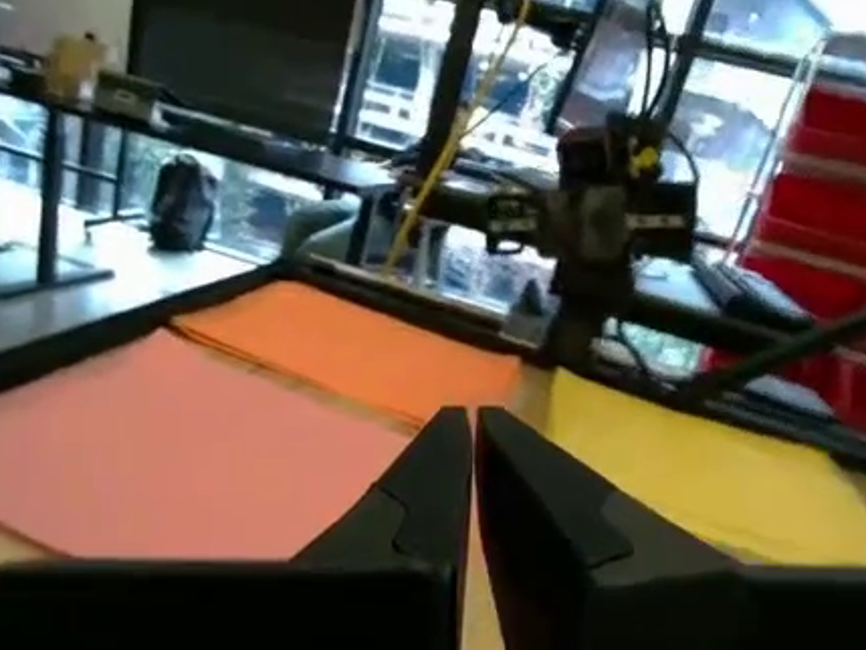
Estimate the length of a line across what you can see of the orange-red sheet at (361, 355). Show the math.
Actual span ≈ 30.8 cm
Opposite edges: (218, 306), (501, 403)
Span in the image = sqrt((501 - 218)^2 + (403 - 306)^2) = 299 px
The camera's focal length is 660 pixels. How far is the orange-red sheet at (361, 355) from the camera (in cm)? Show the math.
Distance = focal length * actual span / span in the image = 660 * 30.8 / 299 = 68.0 cm
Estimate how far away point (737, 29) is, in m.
3.00
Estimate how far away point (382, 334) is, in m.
0.73
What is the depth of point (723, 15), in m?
3.00
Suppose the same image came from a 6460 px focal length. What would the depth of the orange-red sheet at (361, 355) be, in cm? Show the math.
Distance = focal length * actual span / span in the image = 6460 * 30.8 / 299 = 665.4 cm
